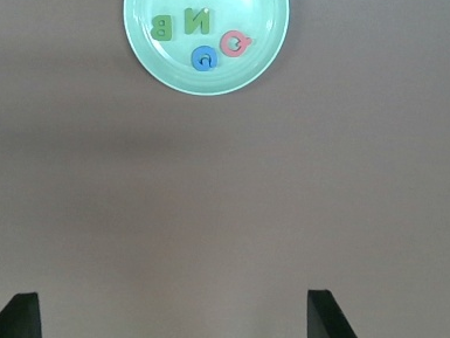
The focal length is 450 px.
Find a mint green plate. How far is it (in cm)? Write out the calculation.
Position in the image: (207, 2)
Edge pixels: (124, 9), (288, 9)
Apparent size = 288 - 124 = 164 px
Real size ≈ 19.7 cm
Distance from the camera = focal length · real size / apparent size = 450 · 19.7 / 164 = 54.1 cm
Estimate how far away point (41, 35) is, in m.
0.578
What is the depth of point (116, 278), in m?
0.674
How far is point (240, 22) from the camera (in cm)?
56.6
